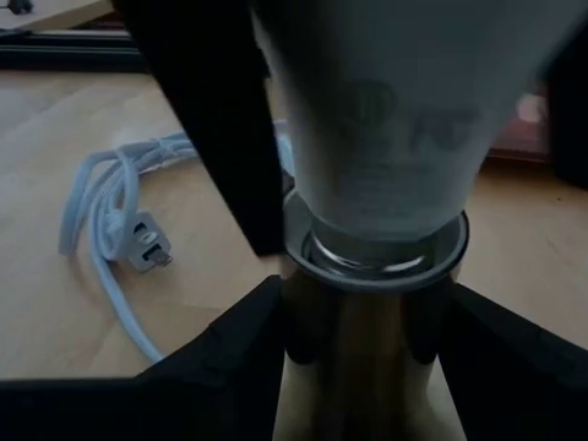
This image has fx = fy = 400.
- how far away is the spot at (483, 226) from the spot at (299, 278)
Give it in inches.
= 6.3
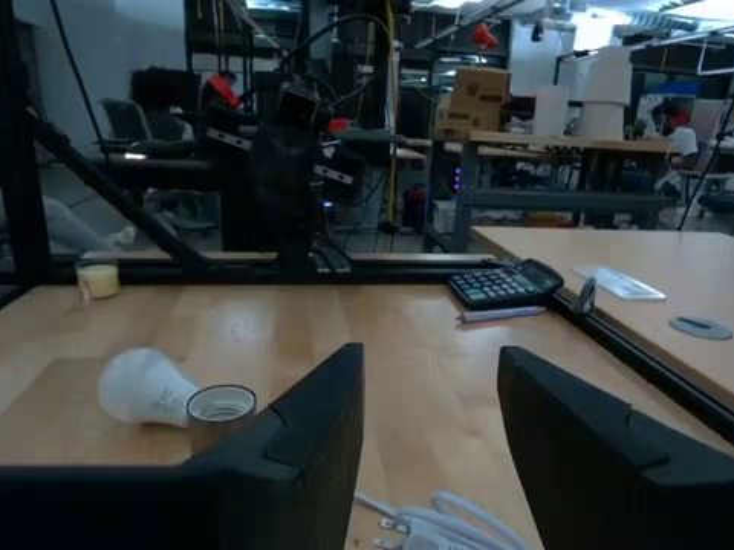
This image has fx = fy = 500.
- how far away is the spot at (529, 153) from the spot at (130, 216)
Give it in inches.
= 104.3
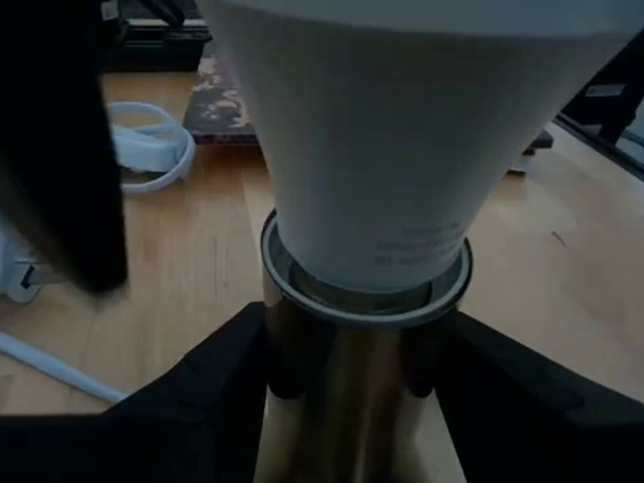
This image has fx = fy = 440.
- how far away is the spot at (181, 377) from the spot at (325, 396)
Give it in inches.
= 1.2
